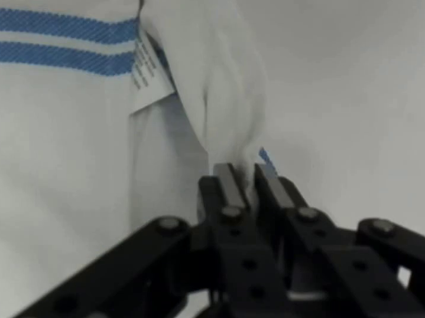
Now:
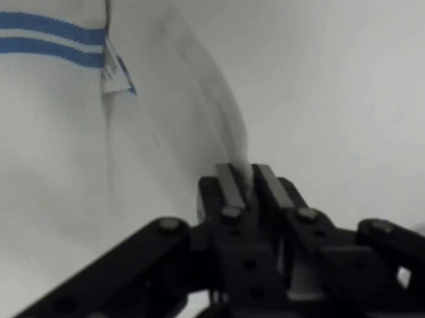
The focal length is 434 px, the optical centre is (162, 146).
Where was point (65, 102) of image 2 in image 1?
[72, 103]
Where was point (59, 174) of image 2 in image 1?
[71, 202]
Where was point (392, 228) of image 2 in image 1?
on the gripper
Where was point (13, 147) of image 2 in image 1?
[12, 162]
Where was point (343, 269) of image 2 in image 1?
on the gripper
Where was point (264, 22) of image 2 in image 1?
out of view
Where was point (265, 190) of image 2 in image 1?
on the gripper
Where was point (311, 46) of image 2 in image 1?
out of view
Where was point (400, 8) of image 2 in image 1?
out of view
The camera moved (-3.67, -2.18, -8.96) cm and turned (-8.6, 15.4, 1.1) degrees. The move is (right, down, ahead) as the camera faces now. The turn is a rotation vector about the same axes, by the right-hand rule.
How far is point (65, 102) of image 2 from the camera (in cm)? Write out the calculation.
In image 1: (72, 103)
Lens distortion: small
Without the rotation = (72, 103) rotated by (8.6, -15.4, -1.1) degrees = (-67, 31)
Disparity in x = -67 - 65 = -132 px
Pixels from centre = -67 - 162 = -229 px
Depth = (focal length × move right - pixels from centre × move ahead) / disparity = (434 × (-3.67) - (-229) × (-8.96)) / (-132) = (-1592.78 - 2051.84) / (-132) = -3644.62 / (-132) = 27.6 cm
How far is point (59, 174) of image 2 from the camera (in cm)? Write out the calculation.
In image 1: (71, 202)
Lens distortion: small
Without the rotation = (71, 202) rotated by (8.6, -15.4, -1.1) degrees = (-60, 142)
Disparity in x = -60 - 59 = -119 px
Pixels from centre = -60 - 162 = -222 px
Depth = (focal length × move right - pixels from centre × move ahead) / disparity = (434 × (-3.67) - (-222) × (-8.96)) / (-119) = (-1592.78 - 1989.12) / (-119) = -3581.9 / (-119) = 30.1 cm
